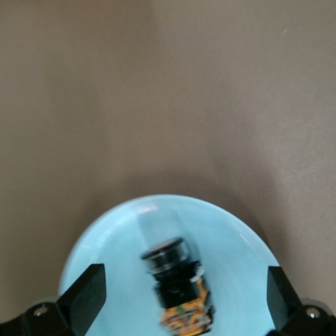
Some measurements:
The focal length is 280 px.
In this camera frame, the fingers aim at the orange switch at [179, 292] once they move down.
